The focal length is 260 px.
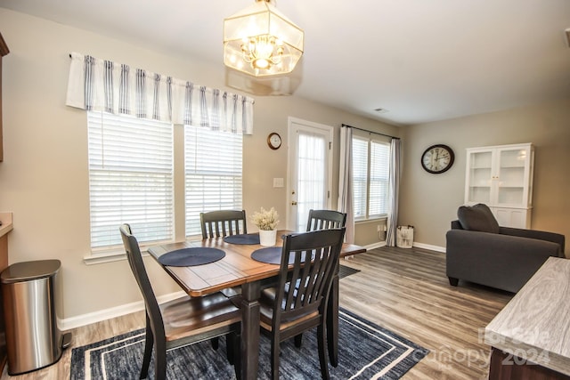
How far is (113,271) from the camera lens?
238 centimetres

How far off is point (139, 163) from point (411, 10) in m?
2.57

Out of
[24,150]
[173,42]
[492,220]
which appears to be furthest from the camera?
[492,220]

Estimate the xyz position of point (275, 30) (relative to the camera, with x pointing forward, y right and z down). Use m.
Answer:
(1.41, -0.05, -0.86)

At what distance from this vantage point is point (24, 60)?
197cm

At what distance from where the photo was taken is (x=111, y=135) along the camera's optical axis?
2322mm

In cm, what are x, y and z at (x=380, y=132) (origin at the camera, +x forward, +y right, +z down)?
(512, 188, -114)

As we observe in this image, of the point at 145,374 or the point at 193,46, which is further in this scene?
the point at 193,46

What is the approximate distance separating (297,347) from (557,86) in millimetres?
4320

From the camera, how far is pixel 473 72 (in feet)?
9.35

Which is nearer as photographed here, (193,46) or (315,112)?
(193,46)

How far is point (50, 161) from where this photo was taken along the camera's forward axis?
208 cm

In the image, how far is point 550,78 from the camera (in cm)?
301

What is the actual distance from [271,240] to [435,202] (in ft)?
14.0

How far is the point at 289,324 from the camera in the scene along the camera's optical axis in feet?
4.97

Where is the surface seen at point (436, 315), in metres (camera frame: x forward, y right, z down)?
(2.51, 1.46, 1.21)

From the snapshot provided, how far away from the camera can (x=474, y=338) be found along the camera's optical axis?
2.13 m

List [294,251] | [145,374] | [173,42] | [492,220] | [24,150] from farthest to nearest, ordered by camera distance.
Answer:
[492,220], [173,42], [24,150], [145,374], [294,251]

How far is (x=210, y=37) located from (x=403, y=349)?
3.00 meters

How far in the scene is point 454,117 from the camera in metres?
4.74

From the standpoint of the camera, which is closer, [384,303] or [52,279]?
[52,279]

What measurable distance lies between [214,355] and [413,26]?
2.94 metres

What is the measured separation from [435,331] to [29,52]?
3962mm
